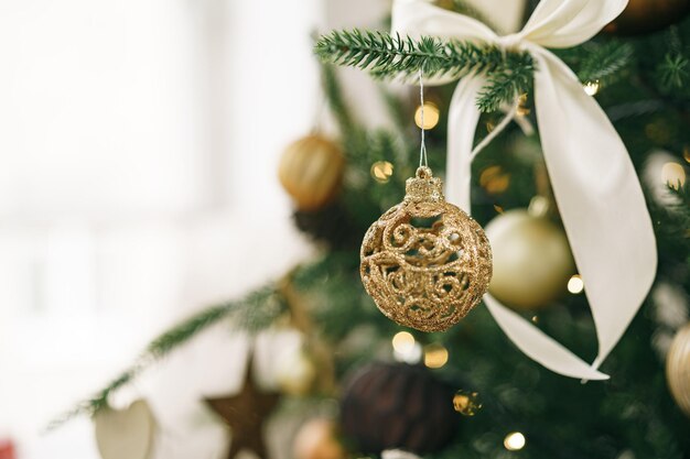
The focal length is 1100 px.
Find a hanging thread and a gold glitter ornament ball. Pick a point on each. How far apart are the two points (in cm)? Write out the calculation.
Hanging thread: at (422, 122), depth: about 49.7 cm
Gold glitter ornament ball: at (426, 259), depth: about 50.2 cm
Gap across the image: about 6.2 cm
Depth gap = 50.2 - 49.7 = 0.5 cm
Total distance = sqrt(gap across the image^2 + depth gap^2) = sqrt(6.2^2 + 0.5^2) = 6.2 cm
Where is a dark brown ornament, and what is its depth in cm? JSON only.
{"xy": [398, 410], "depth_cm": 66.2}
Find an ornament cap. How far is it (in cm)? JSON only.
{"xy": [423, 187], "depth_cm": 49.8}
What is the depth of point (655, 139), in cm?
67.3
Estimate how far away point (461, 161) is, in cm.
56.0
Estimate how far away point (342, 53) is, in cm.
48.4
